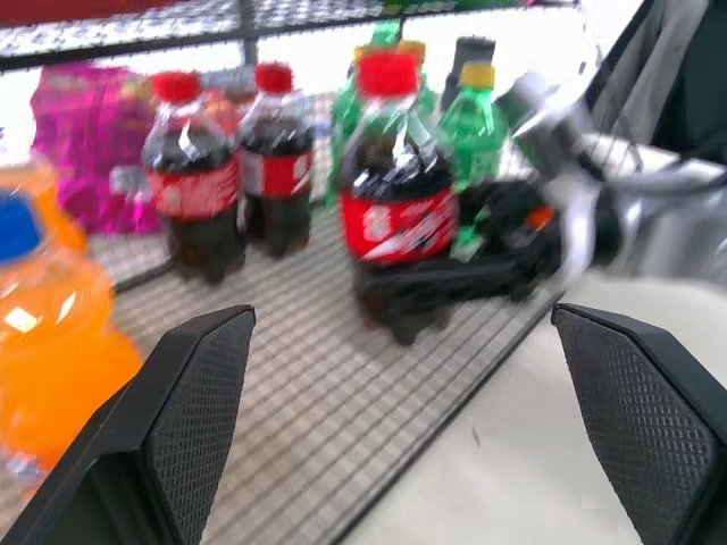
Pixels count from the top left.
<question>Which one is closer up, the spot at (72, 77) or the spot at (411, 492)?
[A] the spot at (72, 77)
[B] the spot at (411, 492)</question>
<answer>B</answer>
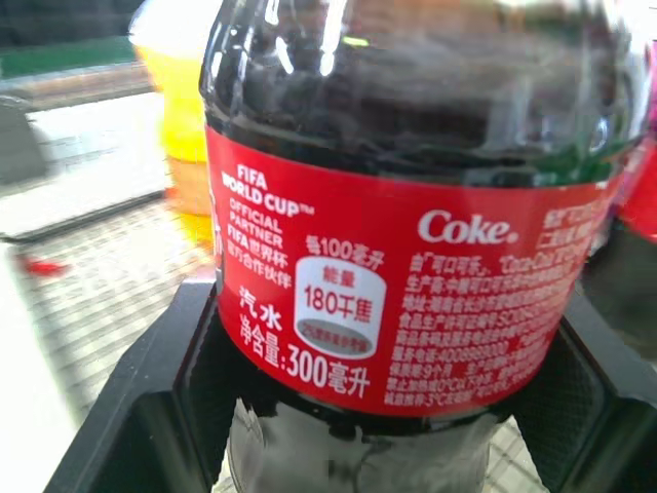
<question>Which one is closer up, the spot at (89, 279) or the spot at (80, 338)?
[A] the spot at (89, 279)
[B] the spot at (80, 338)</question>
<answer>B</answer>
